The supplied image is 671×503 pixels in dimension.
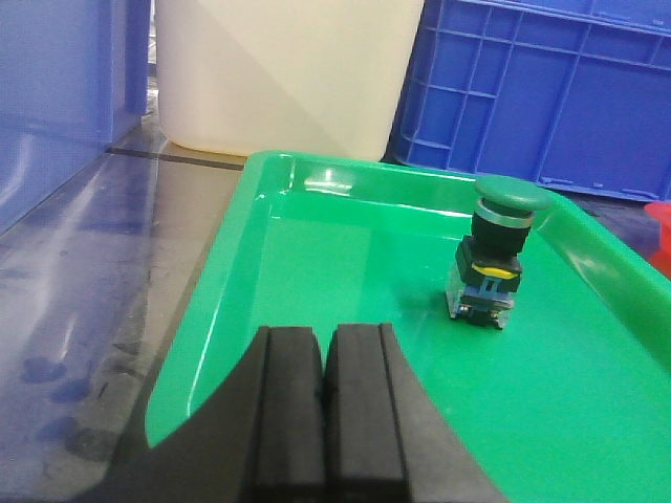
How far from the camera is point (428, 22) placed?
474 mm

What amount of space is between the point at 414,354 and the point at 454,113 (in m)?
0.312

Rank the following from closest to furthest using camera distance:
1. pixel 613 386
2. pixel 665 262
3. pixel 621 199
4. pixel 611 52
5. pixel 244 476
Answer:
pixel 244 476 → pixel 613 386 → pixel 665 262 → pixel 611 52 → pixel 621 199

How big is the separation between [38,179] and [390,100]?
0.976 ft

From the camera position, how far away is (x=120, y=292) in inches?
10.35

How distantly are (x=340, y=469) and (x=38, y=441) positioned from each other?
0.154 m

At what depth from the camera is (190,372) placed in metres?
0.177

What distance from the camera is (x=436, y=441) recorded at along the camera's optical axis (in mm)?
71

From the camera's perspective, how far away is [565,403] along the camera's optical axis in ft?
0.769

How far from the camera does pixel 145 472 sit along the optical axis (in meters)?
0.063

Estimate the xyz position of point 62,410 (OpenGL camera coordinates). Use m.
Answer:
(-0.096, -0.066, -0.192)

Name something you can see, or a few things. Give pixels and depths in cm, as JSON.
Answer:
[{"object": "green button", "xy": [499, 248], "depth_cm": 26.3}, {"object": "counter", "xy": [94, 314], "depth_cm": 24.4}]

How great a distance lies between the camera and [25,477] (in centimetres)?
16.5

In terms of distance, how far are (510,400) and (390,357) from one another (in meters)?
0.165

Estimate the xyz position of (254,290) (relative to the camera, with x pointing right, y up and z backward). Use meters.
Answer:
(-0.038, -0.033, -0.281)

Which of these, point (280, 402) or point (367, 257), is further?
point (367, 257)

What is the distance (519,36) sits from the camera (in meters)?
0.469

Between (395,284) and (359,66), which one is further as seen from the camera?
(359,66)
